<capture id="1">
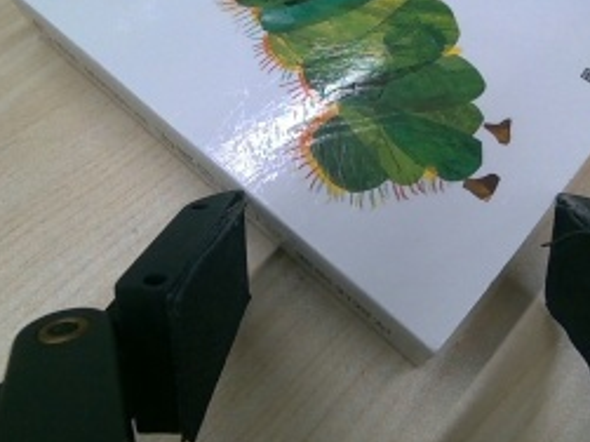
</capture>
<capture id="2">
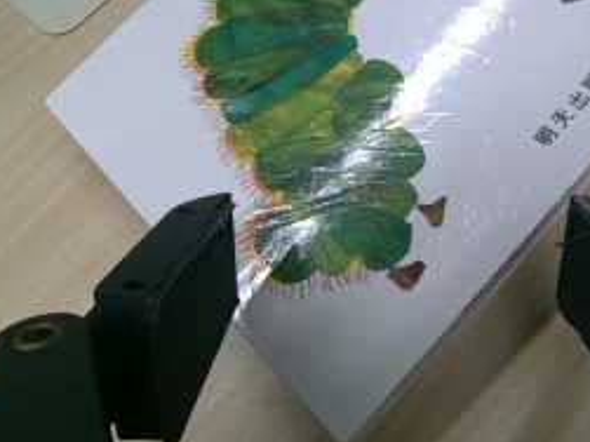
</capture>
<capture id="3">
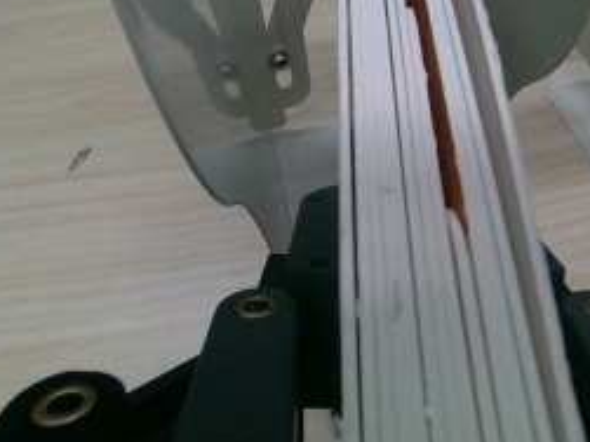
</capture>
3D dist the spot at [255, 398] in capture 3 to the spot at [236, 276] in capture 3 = 5.5 inches
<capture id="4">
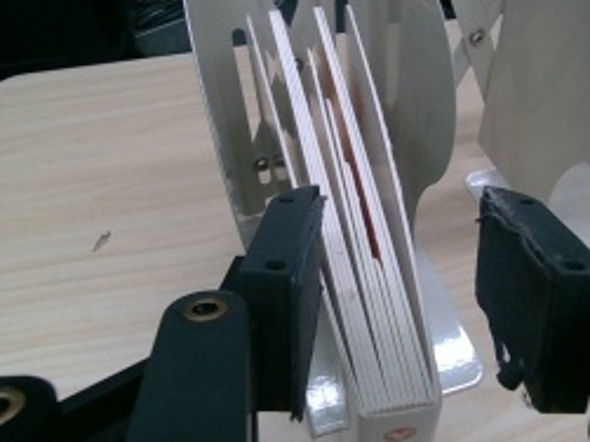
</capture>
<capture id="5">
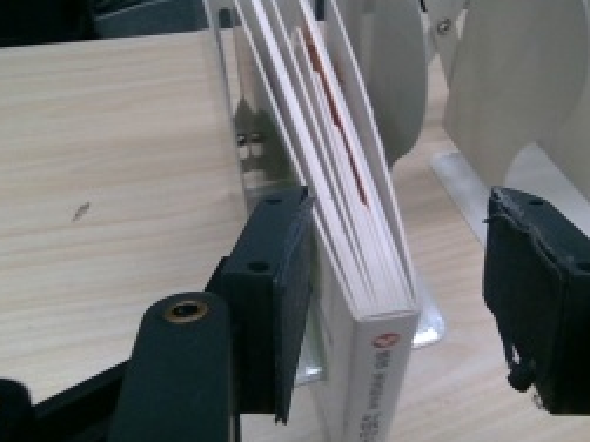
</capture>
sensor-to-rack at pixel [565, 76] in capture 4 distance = 8.3 inches
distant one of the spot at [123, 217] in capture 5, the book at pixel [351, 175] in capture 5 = The spot at [123, 217] in capture 5
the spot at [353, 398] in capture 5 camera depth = 5.4 inches
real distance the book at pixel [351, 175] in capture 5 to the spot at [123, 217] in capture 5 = 8.4 inches
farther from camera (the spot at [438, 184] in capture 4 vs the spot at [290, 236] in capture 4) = The spot at [438, 184] in capture 4
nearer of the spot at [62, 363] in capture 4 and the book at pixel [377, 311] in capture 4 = The book at pixel [377, 311] in capture 4
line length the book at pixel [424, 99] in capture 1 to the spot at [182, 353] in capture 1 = 2.5 inches
